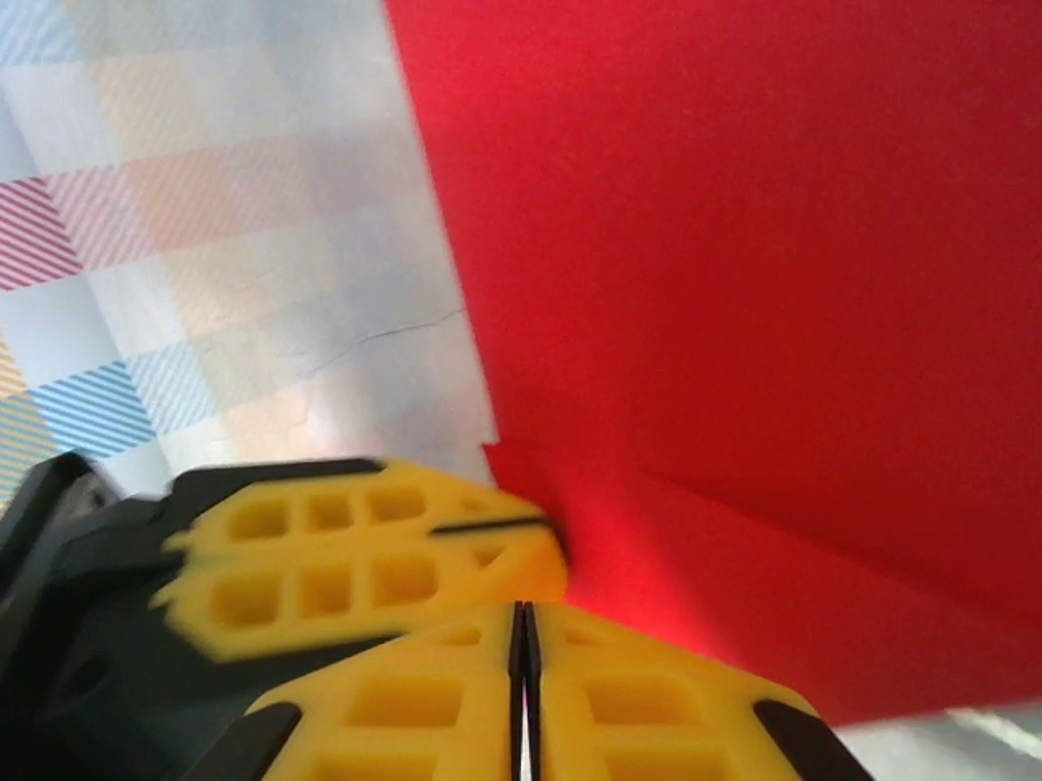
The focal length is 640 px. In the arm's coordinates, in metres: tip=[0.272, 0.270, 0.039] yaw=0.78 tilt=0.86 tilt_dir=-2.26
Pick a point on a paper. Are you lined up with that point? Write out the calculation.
Paper: at (733, 246)
Where the gripper would land if lowered vertically: (635, 551)
Gap right in the image ≈ 0.010 m
Gap up in the image ≈ 0.055 m
Image right, in the arm's axes = (cos(yaw), sin(yaw)) = (cos(0.78), sin(0.78)) = (0.711, 0.703)
Image up, in the arm's axes = (-sin(yaw), cos(yaw)) = (-0.703, 0.711)
Move = gap right × image right + gap up × image up = 0.010 × (0.711, 0.703) + 0.055 × (-0.703, 0.711) = (-0.032, 0.046) m
Goal = tip + move = (0.272, 0.270) + (-0.032, 0.046) = (0.240, 0.316) m
Distance to move = √((-0.032)² + 0.046²) = 0.056 m
Lined up (within 0.02 m)? 0.056 ≥ 0.02, so no
